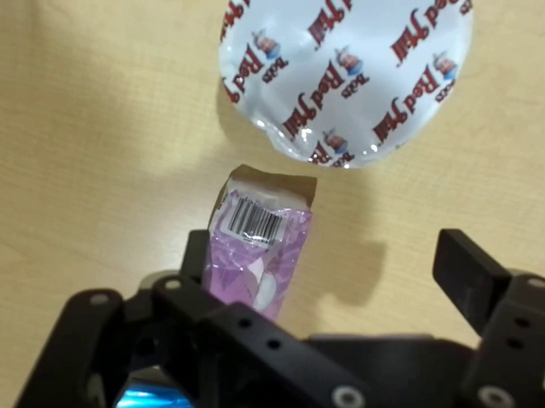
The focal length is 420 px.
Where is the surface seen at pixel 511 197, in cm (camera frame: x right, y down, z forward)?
(15.9, -0.4, 28.9)

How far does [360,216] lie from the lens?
293mm

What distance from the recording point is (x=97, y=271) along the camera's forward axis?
31.1 cm

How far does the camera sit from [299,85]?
171mm

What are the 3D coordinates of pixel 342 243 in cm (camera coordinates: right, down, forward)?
(5.0, 2.8, 30.3)

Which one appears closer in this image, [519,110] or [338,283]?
[519,110]

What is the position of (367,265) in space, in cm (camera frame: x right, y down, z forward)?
(6.9, 4.5, 31.2)

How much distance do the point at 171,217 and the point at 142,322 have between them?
0.616 ft

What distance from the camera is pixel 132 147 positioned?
26.8 cm

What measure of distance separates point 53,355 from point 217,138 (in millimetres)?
196

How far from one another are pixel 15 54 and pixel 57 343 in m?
0.222

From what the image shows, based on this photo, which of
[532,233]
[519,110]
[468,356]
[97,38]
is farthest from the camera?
[532,233]

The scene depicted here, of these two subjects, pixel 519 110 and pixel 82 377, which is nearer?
pixel 82 377

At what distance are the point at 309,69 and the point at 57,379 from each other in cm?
13.8

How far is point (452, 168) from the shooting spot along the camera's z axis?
0.914 ft

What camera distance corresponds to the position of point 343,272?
31.4 cm

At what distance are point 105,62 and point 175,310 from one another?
195mm

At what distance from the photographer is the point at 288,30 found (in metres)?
0.162

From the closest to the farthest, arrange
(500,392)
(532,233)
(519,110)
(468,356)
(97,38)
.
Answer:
1. (500,392)
2. (468,356)
3. (97,38)
4. (519,110)
5. (532,233)

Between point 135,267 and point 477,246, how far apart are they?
0.788 feet

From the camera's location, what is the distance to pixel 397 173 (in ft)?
0.917

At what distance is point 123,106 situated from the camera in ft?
0.841

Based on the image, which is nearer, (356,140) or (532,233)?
(356,140)
